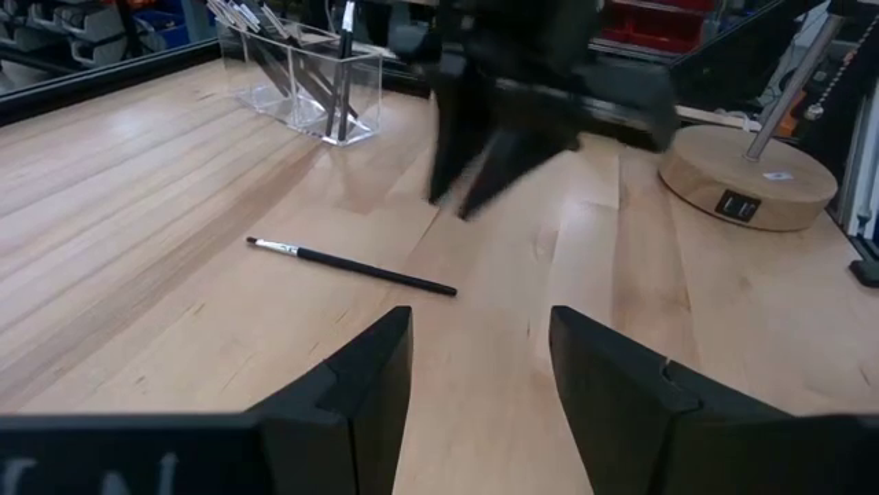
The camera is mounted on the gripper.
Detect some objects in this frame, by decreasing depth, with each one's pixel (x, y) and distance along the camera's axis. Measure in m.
red plastic bin: [668, 32]; 3.240 m
clear plastic organizer: [302, 81]; 0.424 m
black paintbrush: [341, 90]; 0.415 m
round wooden lamp base: [787, 189]; 0.368 m
black paintbrush: [334, 261]; 0.283 m

